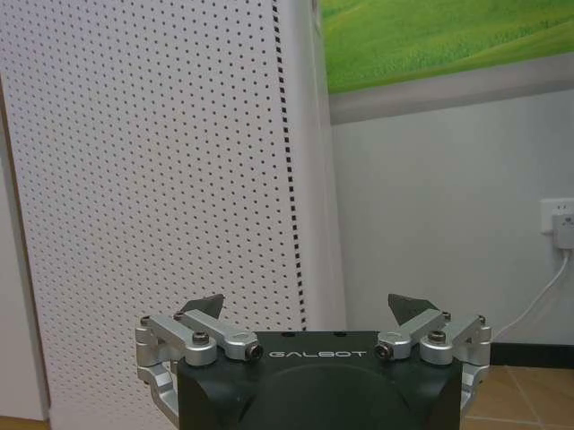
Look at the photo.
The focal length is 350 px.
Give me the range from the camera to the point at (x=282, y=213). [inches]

roughly 19.9in

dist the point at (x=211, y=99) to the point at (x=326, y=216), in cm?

roughly 26.1cm

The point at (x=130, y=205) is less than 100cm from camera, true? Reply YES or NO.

YES

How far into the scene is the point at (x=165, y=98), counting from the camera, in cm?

roughly 53.5cm

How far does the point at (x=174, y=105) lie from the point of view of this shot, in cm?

roughly 53.3cm

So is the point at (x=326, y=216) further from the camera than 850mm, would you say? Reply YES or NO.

NO

